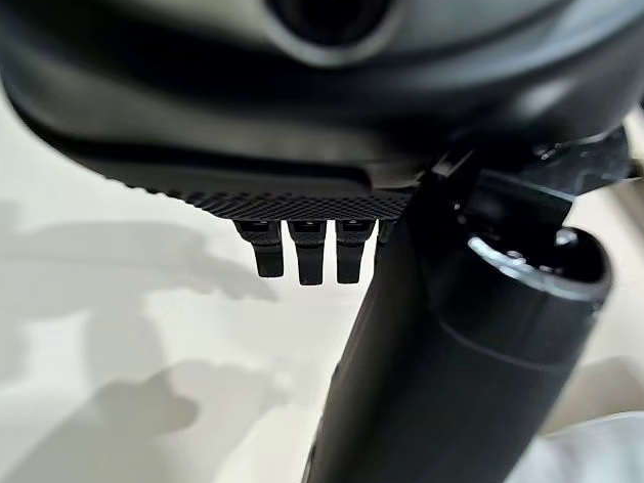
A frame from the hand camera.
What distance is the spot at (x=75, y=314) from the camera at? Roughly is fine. about 186 mm
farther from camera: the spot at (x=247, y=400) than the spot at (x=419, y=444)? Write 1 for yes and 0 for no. 1
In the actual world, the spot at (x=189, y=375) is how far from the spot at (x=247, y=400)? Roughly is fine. about 44 mm
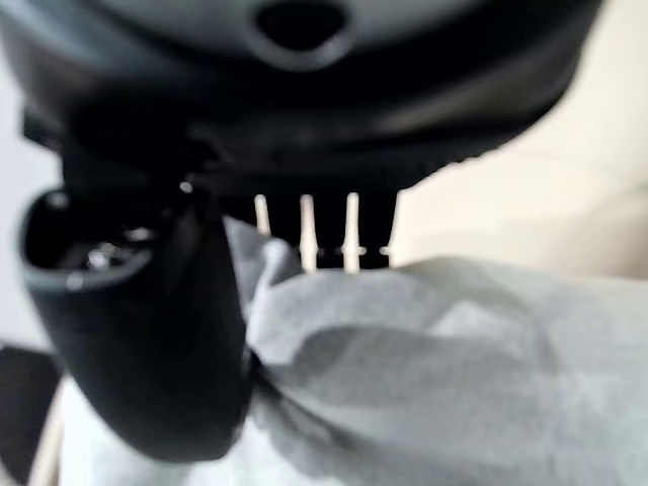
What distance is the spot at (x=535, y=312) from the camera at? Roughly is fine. about 120 mm
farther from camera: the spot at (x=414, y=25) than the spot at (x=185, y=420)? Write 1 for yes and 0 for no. 0
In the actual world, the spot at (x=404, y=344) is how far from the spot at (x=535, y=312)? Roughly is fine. about 54 mm
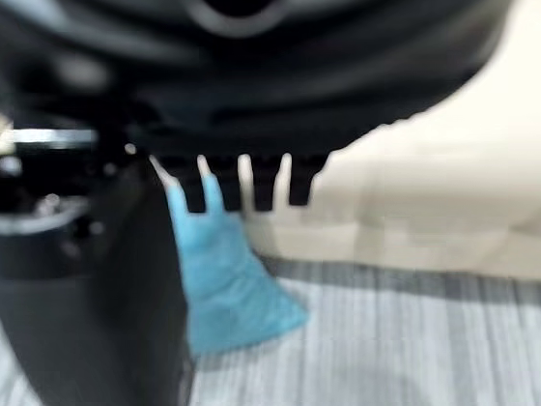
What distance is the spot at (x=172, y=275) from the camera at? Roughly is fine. about 81 mm
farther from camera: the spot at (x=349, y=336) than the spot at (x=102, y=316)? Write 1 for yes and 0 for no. 1
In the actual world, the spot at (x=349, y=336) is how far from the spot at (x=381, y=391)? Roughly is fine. about 115 mm
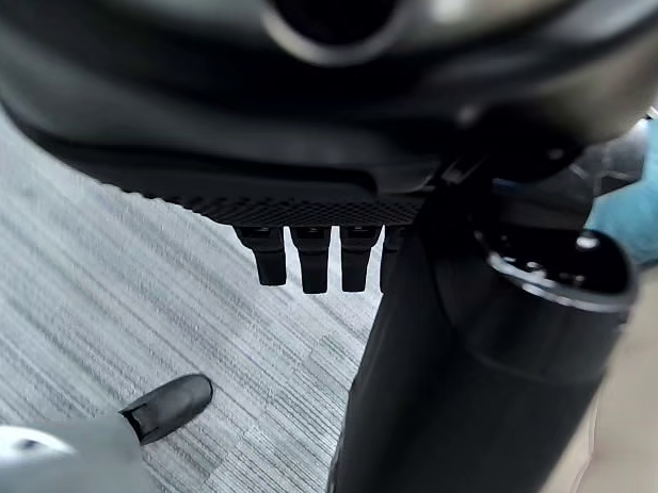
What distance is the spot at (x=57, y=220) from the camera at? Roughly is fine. about 649 mm
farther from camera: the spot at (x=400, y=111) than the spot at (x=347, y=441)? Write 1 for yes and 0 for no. 0
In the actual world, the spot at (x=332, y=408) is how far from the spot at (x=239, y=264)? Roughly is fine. about 331 mm
